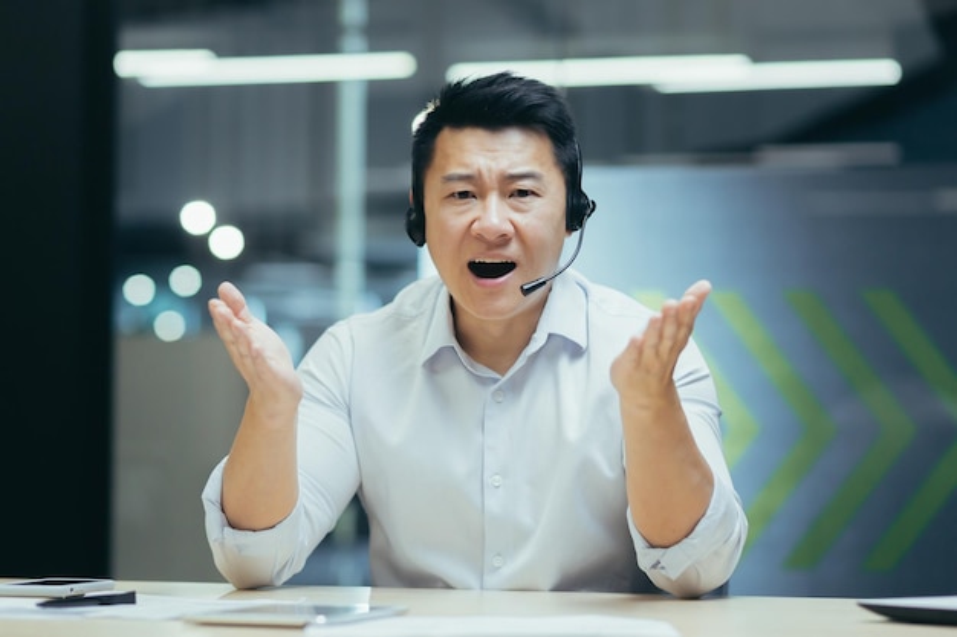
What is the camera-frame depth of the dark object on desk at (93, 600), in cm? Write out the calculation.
Opposite edges: (38, 603), (136, 598)
Physical span across the view: about 8.8 cm
Span in the image = sqrt((136 - 38)^2 + (603 - 598)^2) = 98 px
Focal length: about 2250 px
Depth = focal length * physical span / span in the image = 2250 * 8.8 / 98 = 202.0 cm
